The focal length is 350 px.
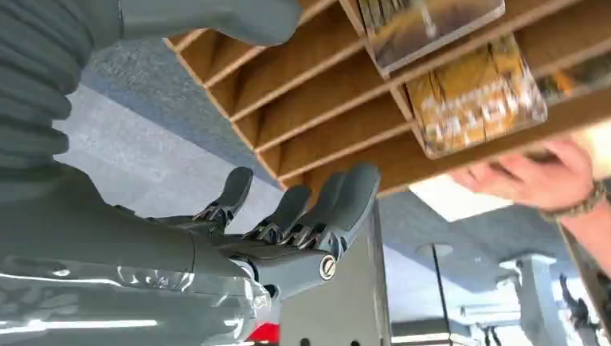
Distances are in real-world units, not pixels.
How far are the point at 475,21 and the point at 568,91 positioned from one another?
69mm

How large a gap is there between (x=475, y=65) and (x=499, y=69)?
0.037 feet

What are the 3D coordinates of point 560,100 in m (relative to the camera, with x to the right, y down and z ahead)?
(0.126, -0.036, 0.169)

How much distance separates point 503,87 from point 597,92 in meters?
0.045

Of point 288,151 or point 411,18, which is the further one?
point 288,151

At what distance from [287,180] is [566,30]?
0.168 meters

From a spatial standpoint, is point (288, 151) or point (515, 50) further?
point (288, 151)

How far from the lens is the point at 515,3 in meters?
0.151

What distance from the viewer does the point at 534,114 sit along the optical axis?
0.499 feet

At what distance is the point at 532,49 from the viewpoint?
16.2 centimetres

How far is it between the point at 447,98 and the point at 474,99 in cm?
1.3

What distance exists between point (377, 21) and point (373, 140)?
0.064m

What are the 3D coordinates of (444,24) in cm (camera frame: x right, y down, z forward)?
(5.8, -6.3, 14.4)

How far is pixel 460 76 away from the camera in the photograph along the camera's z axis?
17.3cm

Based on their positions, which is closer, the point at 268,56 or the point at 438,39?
the point at 438,39

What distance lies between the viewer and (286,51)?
0.212m

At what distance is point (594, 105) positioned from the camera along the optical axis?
0.528 ft

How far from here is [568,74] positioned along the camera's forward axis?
166 millimetres

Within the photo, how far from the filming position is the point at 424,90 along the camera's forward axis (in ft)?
0.598

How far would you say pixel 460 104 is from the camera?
17.1cm

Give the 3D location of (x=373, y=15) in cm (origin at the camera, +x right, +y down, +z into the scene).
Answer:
(3.2, -7.5, 16.3)
